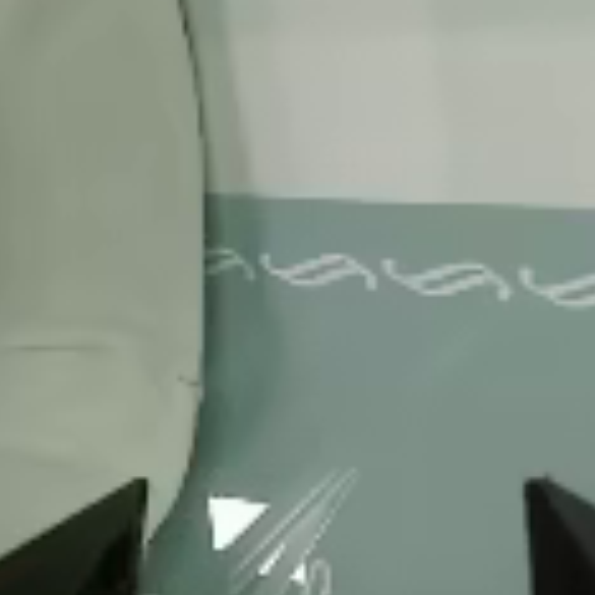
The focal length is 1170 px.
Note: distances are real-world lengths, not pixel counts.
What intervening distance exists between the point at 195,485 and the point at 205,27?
0.475 feet

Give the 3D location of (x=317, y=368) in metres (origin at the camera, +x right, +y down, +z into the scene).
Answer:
(0.006, 0.020, 0.326)

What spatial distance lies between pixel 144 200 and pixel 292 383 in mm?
67

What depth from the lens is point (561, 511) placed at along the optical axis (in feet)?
0.584

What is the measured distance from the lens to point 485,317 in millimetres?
296

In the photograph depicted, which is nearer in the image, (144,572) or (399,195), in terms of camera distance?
(399,195)

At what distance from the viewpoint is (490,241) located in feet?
0.940

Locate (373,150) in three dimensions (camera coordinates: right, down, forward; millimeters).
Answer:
(19, -37, 291)

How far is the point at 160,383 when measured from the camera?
1.163ft

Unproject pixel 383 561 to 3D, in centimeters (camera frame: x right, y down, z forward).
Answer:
(2.5, 7.7, 34.1)

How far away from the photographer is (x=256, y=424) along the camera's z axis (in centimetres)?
34.5

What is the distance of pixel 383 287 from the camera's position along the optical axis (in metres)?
0.306

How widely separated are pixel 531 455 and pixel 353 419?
5.2 cm

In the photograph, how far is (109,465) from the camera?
14.87 inches

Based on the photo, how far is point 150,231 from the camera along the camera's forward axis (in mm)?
334

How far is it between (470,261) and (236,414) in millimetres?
94

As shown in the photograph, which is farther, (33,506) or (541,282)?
(33,506)

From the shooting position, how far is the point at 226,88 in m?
0.303

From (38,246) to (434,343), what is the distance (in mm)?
129

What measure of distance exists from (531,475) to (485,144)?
0.090 meters

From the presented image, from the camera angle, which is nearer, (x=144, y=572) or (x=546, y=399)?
(x=546, y=399)
